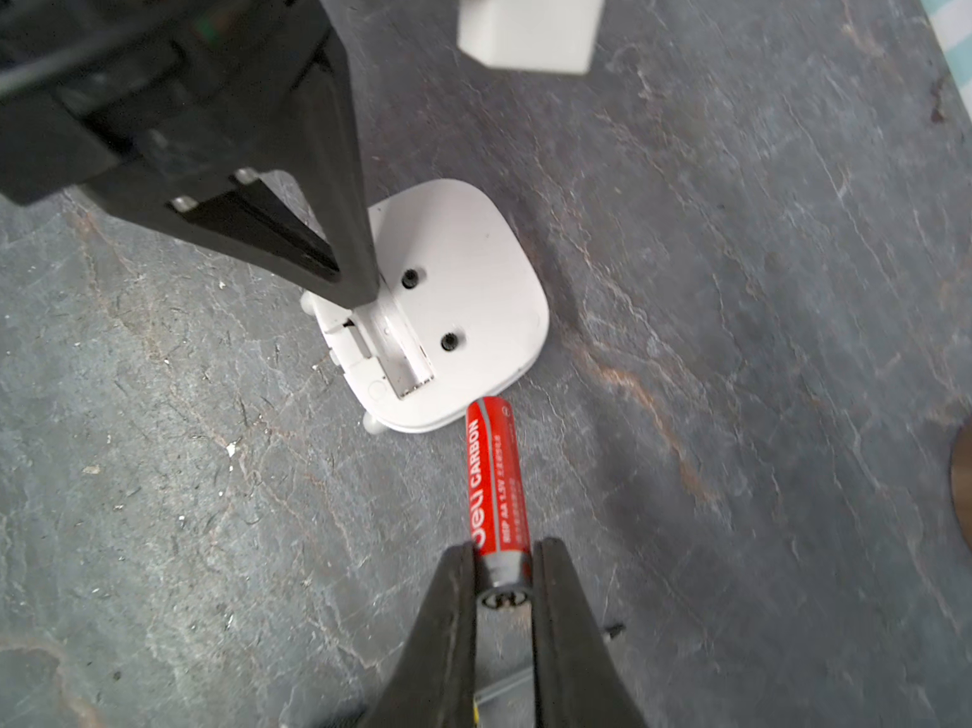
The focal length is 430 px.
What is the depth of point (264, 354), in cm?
19.9
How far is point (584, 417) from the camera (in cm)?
21.9
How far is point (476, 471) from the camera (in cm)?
10.4
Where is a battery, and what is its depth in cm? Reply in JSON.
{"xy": [496, 492], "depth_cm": 9.8}
